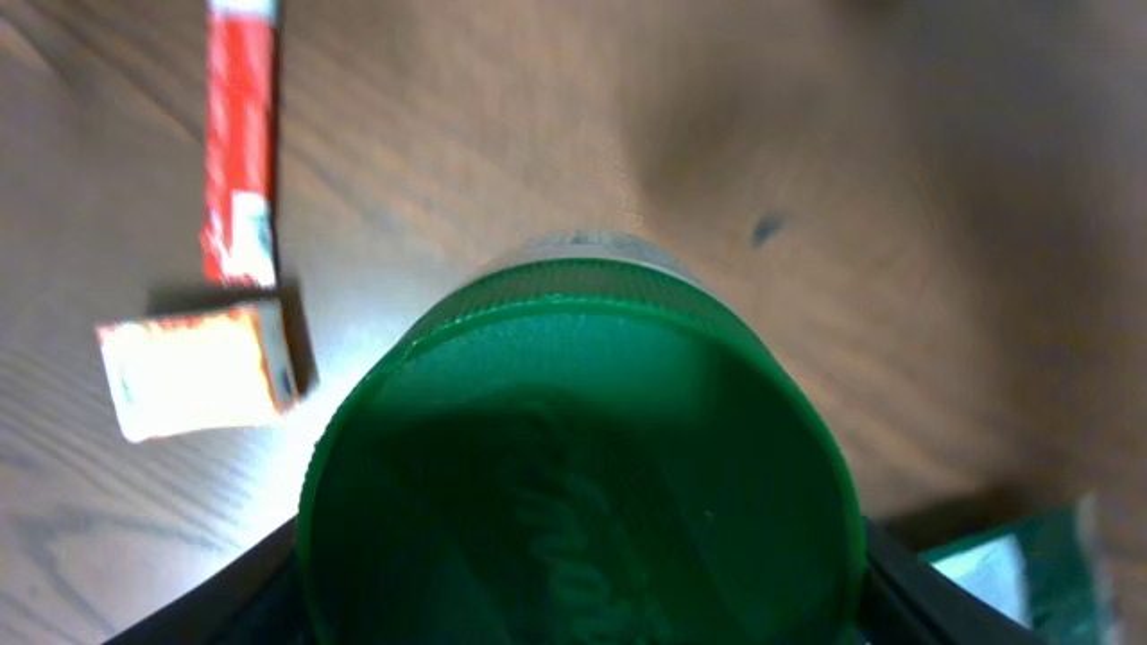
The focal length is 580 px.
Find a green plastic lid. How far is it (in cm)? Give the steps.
Position in the image: (579, 484)
Edges: (315, 452), (837, 449)
Size in the image = sqrt((837 - 315)**2 + (452 - 449)**2) = 522 px
True size ~ 5.8 cm
Depth = focal length * true size / size in the image = 580 * 5.8 / 522 = 6.4 cm
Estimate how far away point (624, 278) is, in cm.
6.8
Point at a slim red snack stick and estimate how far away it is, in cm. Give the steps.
Position in the image: (233, 217)
Edges: (206, 143), (271, 143)
Size in the image = 271 - 206 = 65 px
True size ~ 3.0 cm
Depth = focal length * true size / size in the image = 580 * 3.0 / 65 = 26.8 cm
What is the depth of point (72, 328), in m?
0.285
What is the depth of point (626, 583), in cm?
6.8
